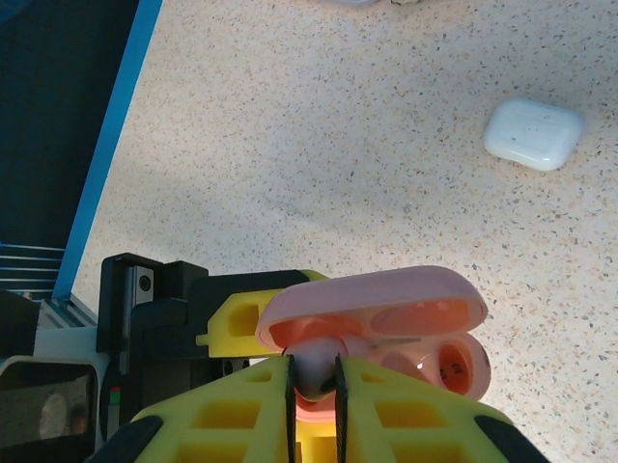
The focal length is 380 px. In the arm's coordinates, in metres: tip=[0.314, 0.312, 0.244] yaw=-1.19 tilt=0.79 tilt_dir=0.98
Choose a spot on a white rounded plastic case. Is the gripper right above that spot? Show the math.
White rounded plastic case: pixel (533, 133)
Where the gripper would land: (315, 375)
Offset right in the picture ≈ 0.058 m
Offset up in the picture ≈ 0.132 m
Picture right, in the arm's axes = (cos(yaw), sin(yaw)) = (cos(-1.19), sin(-1.19)) = (0.372, -0.928)
Picture up, in the arm's axes = (-sin(yaw), cos(yaw)) = (0.928, 0.372)
Move = offset right × picture right + offset up × picture up = 0.058 × (0.372, -0.928) + 0.132 × (0.928, 0.372) = (0.144, -0.005) m
New position = tip + move = (0.314, 0.312) + (0.144, -0.005) = (0.458, 0.307) m
Distance to move = √(0.144² + (-0.005)²) = 0.144 m
Lined up (within 0.02 m)? 0.144 ≥ 0.02, so no
